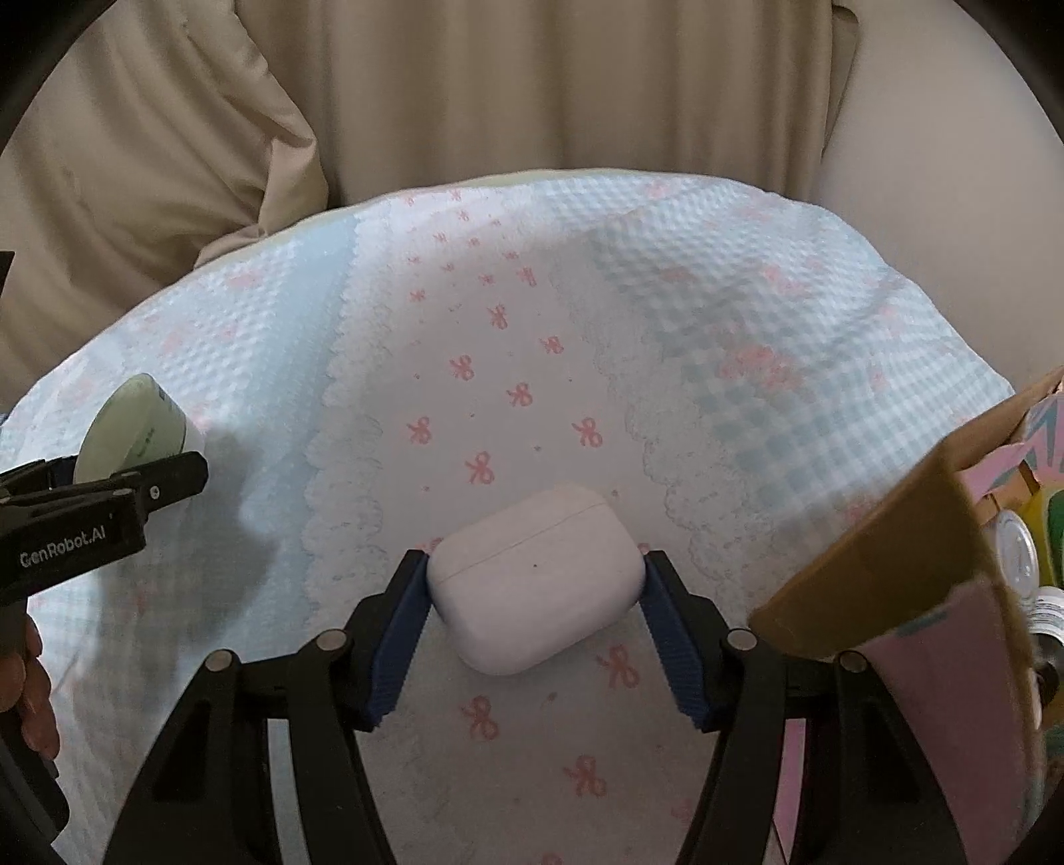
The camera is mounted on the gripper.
**which one closer to camera, the white earbud case or the cloth?**
The white earbud case.

**is the white earbud case over 100 mm wide**
No.

